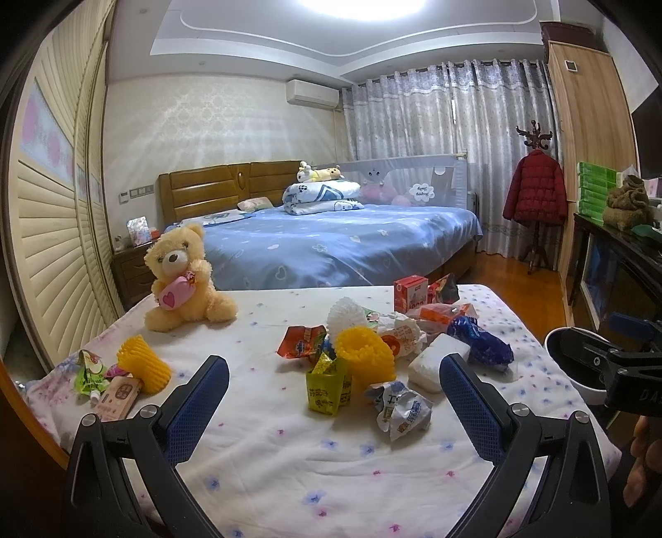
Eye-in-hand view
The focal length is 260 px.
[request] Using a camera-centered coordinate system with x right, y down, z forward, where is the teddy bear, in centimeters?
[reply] (-27.8, -0.4, 40.8)
